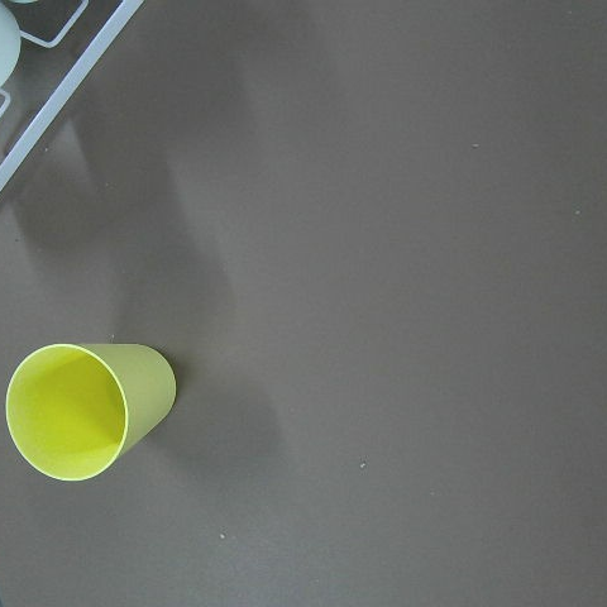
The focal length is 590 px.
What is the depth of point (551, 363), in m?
0.343
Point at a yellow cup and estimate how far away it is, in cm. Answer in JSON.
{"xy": [81, 407], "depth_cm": 38.3}
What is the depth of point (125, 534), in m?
0.411
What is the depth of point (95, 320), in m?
0.408
